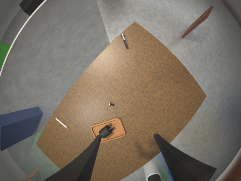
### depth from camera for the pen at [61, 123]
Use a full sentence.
From where the picture was taken, the pen at [61, 123] is about 433 mm away.

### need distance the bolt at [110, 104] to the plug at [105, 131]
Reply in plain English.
Straight-line distance, the bolt at [110, 104] to the plug at [105, 131]: 114 mm.

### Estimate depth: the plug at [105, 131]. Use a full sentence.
In this image, the depth of the plug at [105, 131] is roughly 387 mm.

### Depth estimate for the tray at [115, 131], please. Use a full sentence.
The z-distance from the camera to the tray at [115, 131] is 429 mm.

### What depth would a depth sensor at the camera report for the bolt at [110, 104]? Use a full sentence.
The range from the camera to the bolt at [110, 104] is 420 mm.

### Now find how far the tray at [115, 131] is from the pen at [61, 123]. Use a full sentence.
The distance of the pen at [61, 123] from the tray at [115, 131] is about 276 mm.

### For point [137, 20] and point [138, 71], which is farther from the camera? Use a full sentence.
As for point [137, 20] and point [138, 71], the farther away is point [137, 20].

